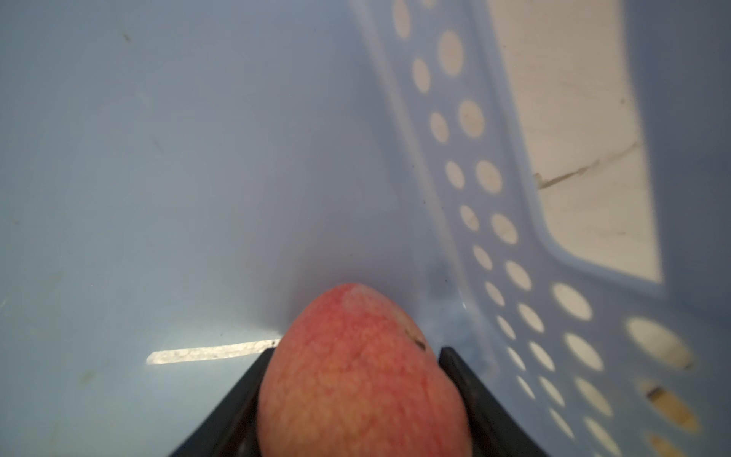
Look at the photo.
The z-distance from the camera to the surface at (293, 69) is 8.3 cm.
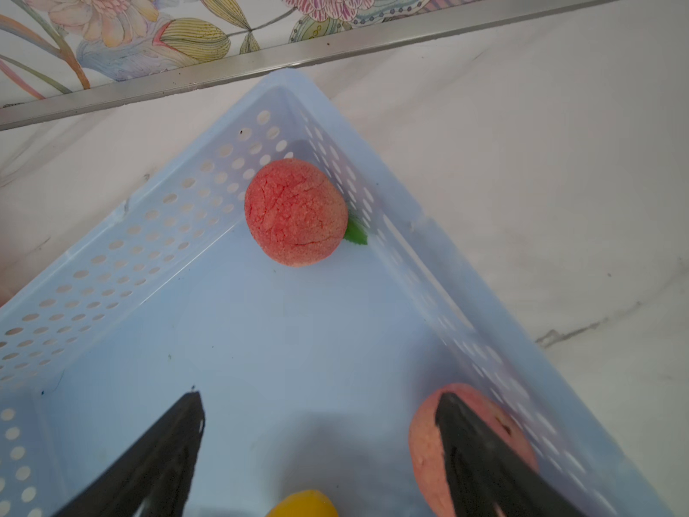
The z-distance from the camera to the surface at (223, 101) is 24.9 cm.
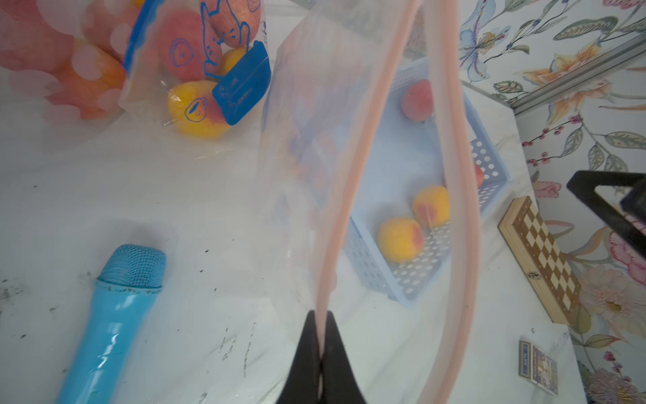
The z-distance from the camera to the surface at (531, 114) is 68.9 cm.
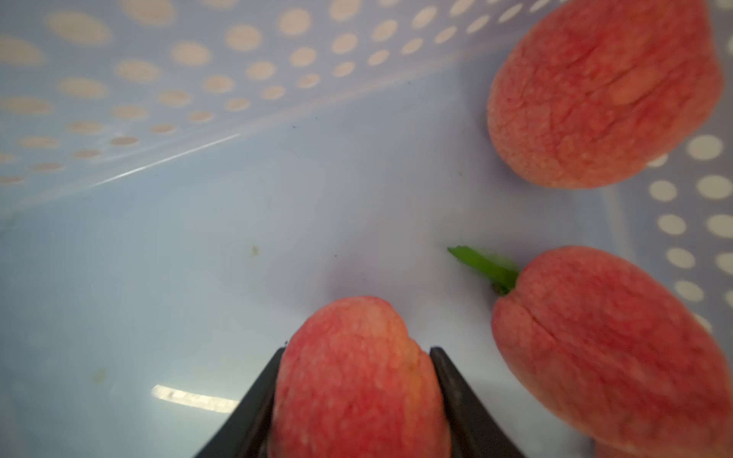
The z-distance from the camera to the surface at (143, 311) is 11.2 cm.
